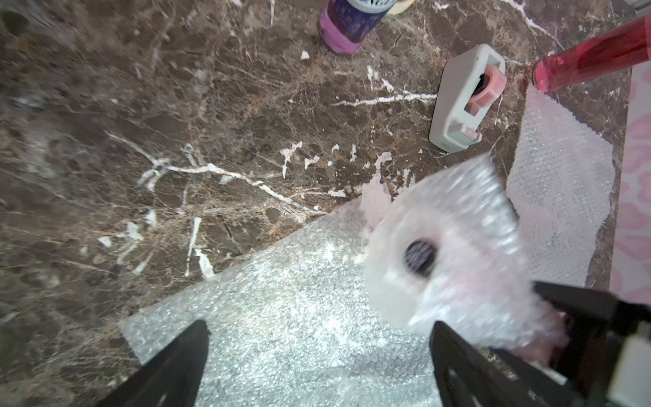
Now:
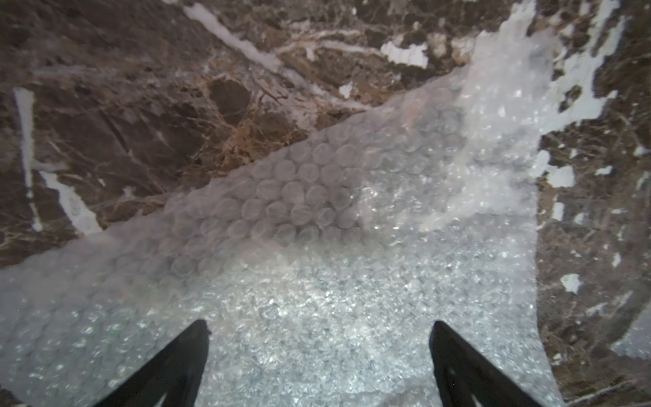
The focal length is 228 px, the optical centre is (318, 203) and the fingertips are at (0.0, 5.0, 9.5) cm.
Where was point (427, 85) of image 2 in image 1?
[347, 203]
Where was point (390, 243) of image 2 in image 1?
[341, 269]
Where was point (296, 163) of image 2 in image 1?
[299, 237]
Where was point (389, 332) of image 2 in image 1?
[347, 322]
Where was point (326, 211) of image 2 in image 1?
[312, 257]
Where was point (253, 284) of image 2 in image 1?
[278, 295]
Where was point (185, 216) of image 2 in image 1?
[251, 263]
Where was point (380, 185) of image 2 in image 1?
[333, 243]
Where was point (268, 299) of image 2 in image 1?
[285, 305]
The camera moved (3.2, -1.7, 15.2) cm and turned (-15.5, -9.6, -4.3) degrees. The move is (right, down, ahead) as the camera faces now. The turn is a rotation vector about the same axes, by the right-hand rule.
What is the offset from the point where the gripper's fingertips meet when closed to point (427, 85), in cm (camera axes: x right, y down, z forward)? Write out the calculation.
Match in image 1: (347, 203)
Lens distortion: small, but non-square pixels can throw off triangulation
Depth by eye: about 10.8 cm
Right of the camera: about 5.2 cm
Down from the camera: about -5.2 cm
Offset = (right, down, depth) - fingertips = (5.2, -5.2, 10.8) - (0.0, 5.0, 9.5) = (5.2, -10.2, 1.3) cm
Between the fingers? no
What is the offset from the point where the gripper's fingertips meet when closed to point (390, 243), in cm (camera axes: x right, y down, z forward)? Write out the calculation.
Match in image 1: (341, 269)
Lens distortion: small, but non-square pixels can throw off triangulation
Depth by eye: about 13.3 cm
Right of the camera = (x - centre x) * depth / focal length = (390 - 318) * 13.3 / 228 = 4.2 cm
Down from the camera = (y - centre y) * depth / focal length = (243 - 203) * 13.3 / 228 = 2.3 cm
Offset = (right, down, depth) - fingertips = (4.2, 2.3, 13.3) - (0.0, 5.0, 9.5) = (4.2, -2.7, 3.8) cm
Between the fingers? no
